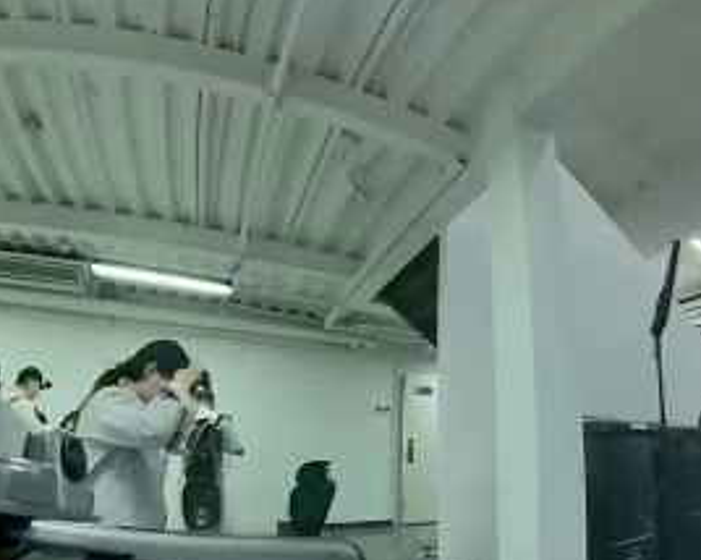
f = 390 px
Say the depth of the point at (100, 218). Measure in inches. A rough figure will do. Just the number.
126
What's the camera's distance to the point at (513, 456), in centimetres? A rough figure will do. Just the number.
116
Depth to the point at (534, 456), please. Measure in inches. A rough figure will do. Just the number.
42
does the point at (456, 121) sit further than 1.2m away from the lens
Yes.
